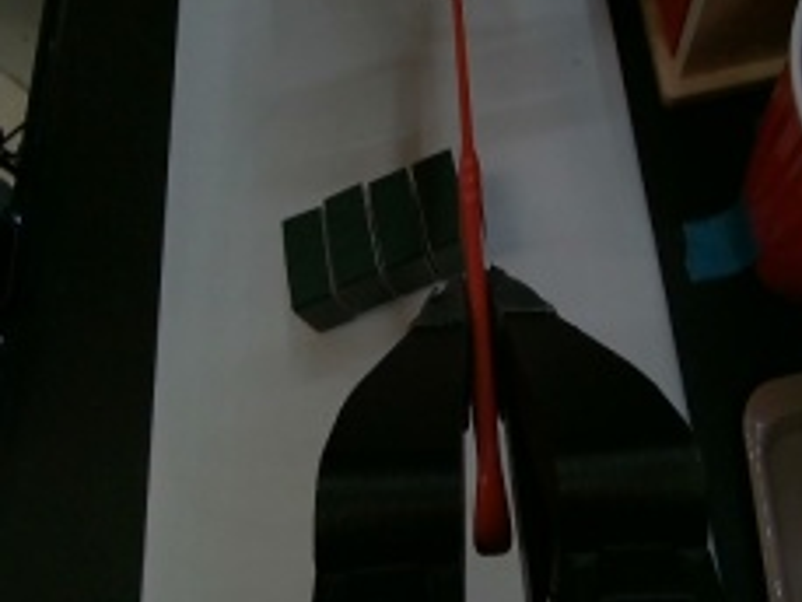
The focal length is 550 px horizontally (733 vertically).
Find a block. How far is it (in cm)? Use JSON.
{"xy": [358, 281], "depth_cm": 24.9}
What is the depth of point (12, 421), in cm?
28.8
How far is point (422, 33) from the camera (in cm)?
32.2
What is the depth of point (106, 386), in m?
0.286
